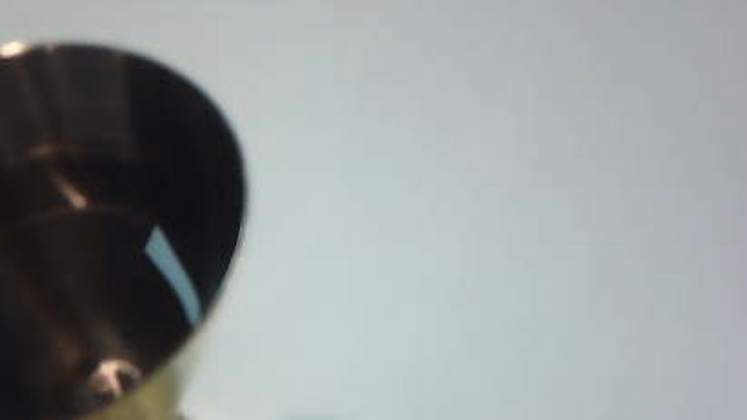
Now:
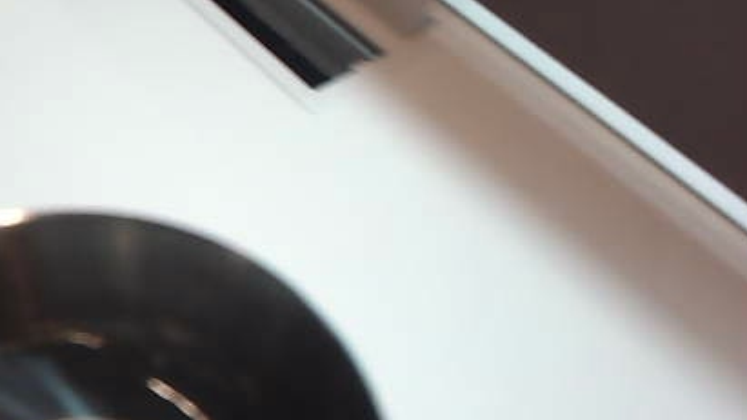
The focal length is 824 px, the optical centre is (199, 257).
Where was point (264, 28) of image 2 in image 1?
out of view
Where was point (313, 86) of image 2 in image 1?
out of view
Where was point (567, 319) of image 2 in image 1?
out of view
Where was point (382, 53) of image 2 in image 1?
out of view
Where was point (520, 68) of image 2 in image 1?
out of view
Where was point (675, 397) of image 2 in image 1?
out of view
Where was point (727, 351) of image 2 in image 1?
out of view
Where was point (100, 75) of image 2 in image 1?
out of view
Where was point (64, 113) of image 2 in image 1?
out of view
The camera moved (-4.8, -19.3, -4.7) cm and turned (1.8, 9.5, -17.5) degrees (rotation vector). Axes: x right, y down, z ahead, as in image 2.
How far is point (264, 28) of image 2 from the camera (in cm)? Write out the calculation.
Same point in image 1: out of view, so can't triangulate
Estimated depth ~ 51.7 cm
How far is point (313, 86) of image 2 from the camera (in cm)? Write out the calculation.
Same point in image 1: out of view, so can't triangulate
Estimated depth ~ 49.3 cm
